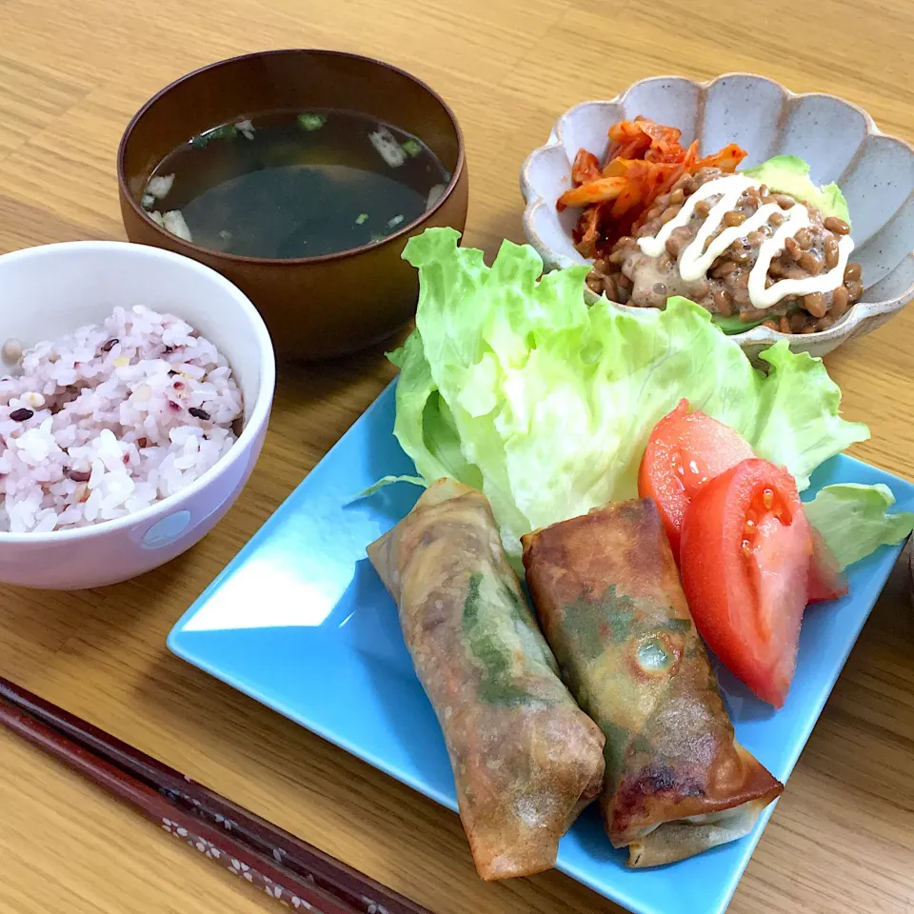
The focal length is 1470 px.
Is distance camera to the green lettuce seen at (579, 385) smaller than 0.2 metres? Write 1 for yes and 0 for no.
0
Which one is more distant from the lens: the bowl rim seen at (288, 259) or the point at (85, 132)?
point at (85, 132)
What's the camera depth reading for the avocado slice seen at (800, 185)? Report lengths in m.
0.521
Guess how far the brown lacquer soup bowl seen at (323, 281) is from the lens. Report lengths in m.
0.445
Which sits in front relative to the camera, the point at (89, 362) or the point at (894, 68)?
point at (89, 362)
